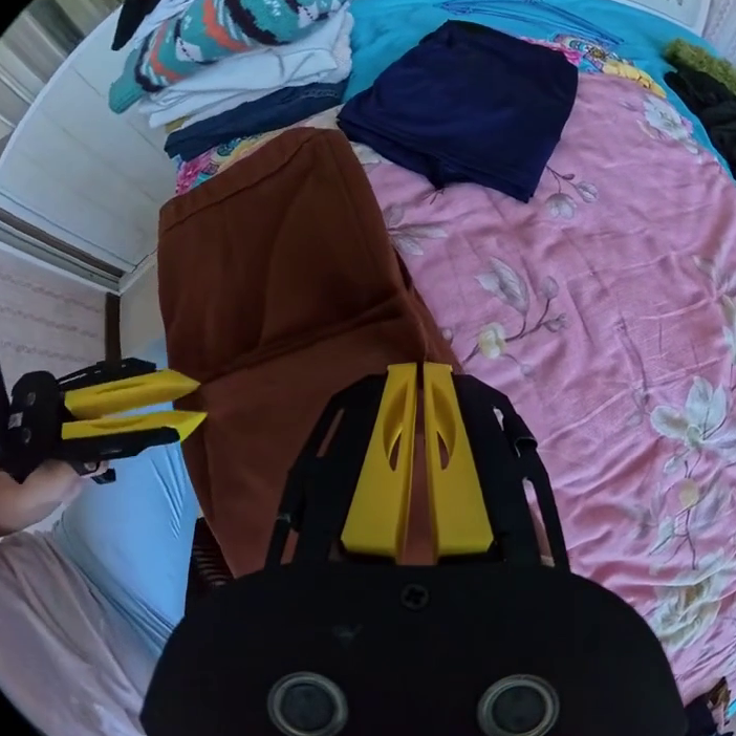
Q1. Compute the norm of the vector from the point at column 520, row 385 to the point at column 307, row 133. [cm] Format: JSON
A1. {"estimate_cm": 32.1}

Q2. Along the viewing direction, how far away is the point at column 222, row 319? [cm] Format: JSON
A2. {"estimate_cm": 25.7}

Q3. From where the camera sits, does the point at column 307, row 133 lie nearer than the point at column 590, row 419? Format: JSON
A3. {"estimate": false}

Q4. Can you tell me whether the point at column 520, row 385 or the point at column 415, row 174 is closer to the camera? Format: JSON
A4. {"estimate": "point at column 520, row 385"}

Q5. Estimate how far from the lens the point at column 650, row 290 is. [cm] Format: JSON
A5. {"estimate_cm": 19.1}

Q6. What is the depth value of the point at column 494, row 202? [cm] Format: JSON
A6. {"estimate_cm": 25.1}

